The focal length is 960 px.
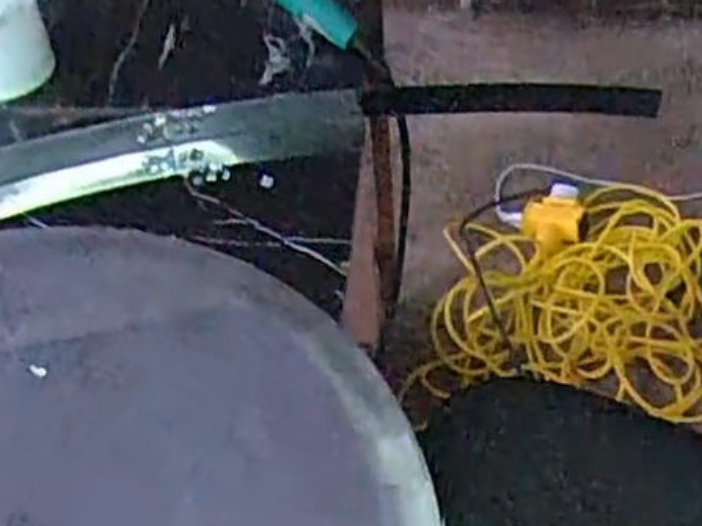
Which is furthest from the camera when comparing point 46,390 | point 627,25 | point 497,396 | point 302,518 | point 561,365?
point 627,25

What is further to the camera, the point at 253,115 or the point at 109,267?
the point at 253,115

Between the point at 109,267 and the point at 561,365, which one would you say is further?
the point at 561,365

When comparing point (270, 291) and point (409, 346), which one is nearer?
point (270, 291)

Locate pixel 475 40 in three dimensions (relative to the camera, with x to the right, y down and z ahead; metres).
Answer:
(0.209, -0.376, 1.580)

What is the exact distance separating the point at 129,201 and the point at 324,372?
15.6 cm

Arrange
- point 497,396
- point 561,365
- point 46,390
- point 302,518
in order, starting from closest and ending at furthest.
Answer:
1. point 302,518
2. point 46,390
3. point 497,396
4. point 561,365

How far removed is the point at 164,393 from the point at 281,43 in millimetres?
263

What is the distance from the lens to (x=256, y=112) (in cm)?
57.6

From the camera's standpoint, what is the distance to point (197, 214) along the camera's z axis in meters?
0.540

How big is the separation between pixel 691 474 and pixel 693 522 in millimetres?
25

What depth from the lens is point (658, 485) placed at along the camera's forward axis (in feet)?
1.640

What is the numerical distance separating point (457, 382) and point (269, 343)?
69.4cm

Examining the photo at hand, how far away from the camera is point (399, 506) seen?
1.399 feet

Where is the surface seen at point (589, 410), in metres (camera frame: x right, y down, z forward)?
(0.134, 0.083, 0.534)

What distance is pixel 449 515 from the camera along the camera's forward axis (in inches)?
20.15

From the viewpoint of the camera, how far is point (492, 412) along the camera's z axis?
0.532 metres

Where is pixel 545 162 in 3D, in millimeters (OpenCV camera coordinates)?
(292, -150, 1409)

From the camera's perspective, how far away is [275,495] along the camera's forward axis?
1.437 ft

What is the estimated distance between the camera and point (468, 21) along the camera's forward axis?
1570 millimetres

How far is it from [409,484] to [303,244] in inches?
6.00

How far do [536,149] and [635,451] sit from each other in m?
0.910

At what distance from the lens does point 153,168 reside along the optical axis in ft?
1.836
